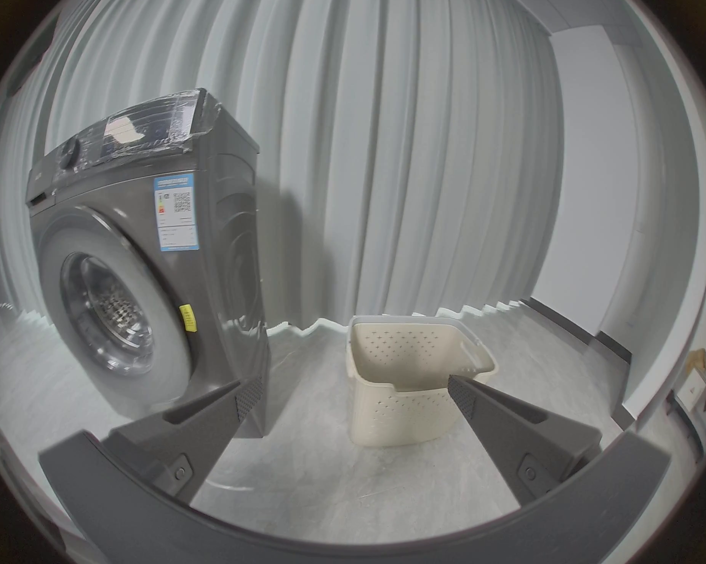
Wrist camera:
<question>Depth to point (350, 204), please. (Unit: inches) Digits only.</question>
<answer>33.0</answer>
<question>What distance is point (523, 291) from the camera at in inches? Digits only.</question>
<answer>56.2</answer>
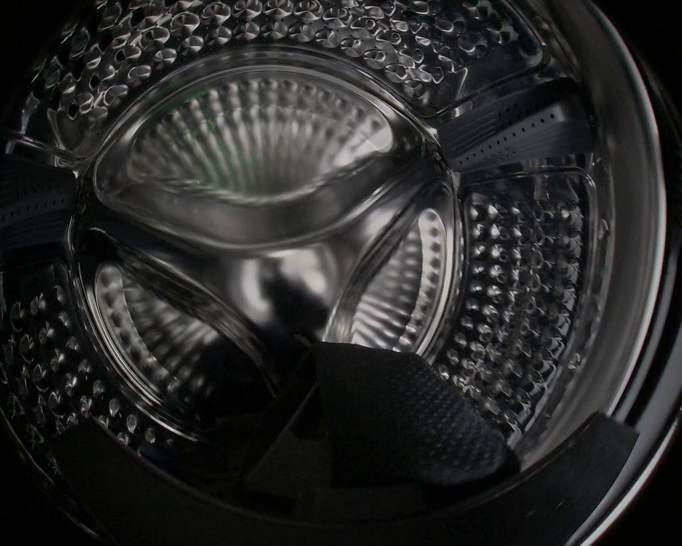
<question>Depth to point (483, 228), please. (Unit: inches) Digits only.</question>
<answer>8.4</answer>
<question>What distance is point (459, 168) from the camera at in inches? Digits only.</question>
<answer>6.7</answer>
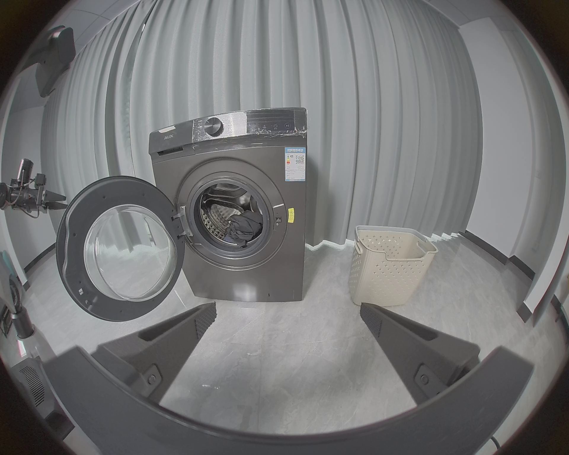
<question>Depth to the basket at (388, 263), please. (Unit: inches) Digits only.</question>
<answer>22.5</answer>
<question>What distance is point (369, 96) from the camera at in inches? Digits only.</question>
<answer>31.0</answer>
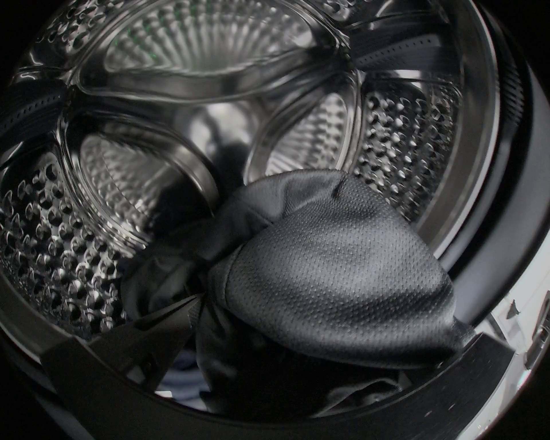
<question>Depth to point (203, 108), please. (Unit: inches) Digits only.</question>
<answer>4.8</answer>
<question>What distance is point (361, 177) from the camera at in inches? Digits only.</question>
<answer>10.6</answer>
